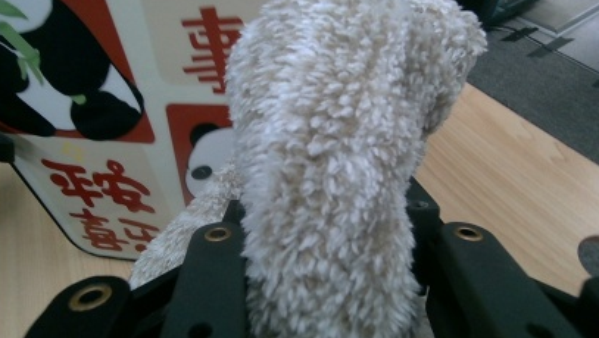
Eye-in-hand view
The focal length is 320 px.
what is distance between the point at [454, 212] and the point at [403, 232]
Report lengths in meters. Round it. 0.28 m
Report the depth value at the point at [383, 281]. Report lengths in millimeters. 65 mm
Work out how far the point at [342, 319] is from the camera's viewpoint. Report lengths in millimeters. 62 mm
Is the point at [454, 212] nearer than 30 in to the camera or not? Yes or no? yes
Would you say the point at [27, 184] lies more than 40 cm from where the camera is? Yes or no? no
